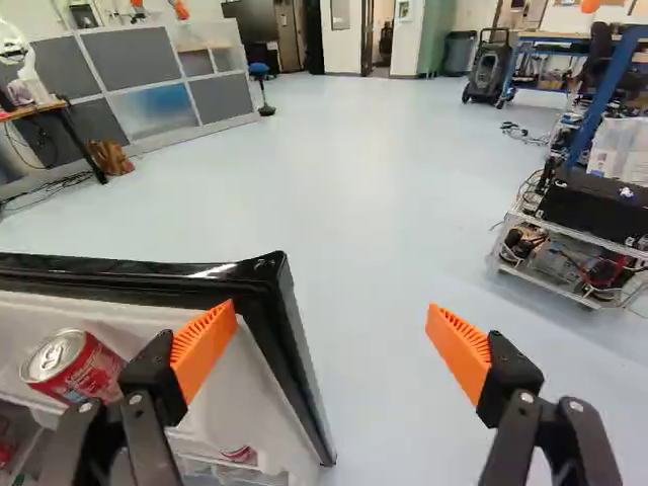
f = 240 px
The distance between the lens and point <505, 94> is 11.5 ft.
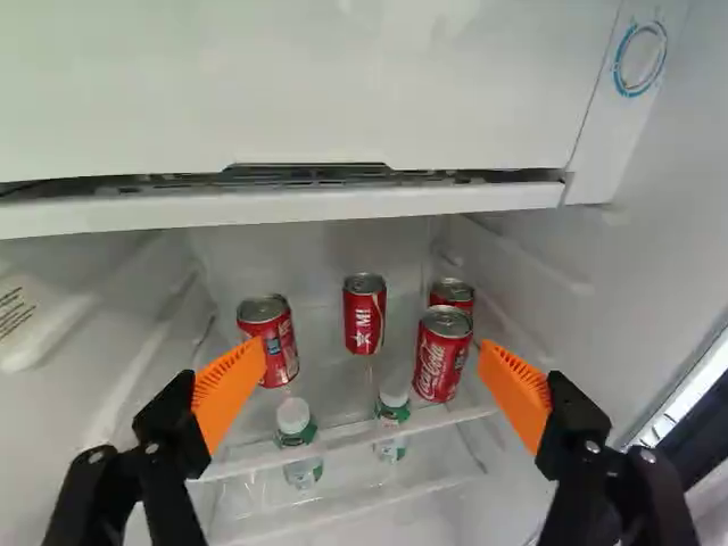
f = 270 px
The distance between the lens and point <661, 51> is 0.5 ft.
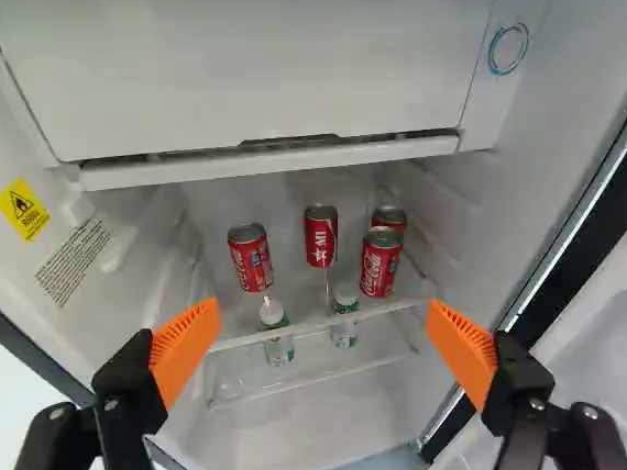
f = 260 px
The distance between the lens and point <547, 278> is 0.8 ft.
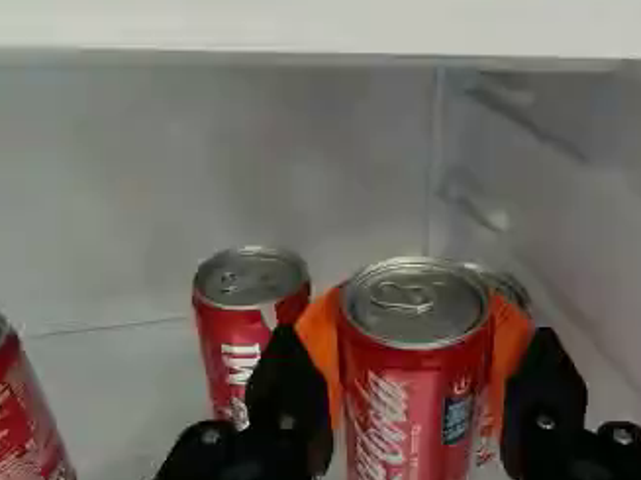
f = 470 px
The distance between the lens and point <24, 89> is 1.1 ft.
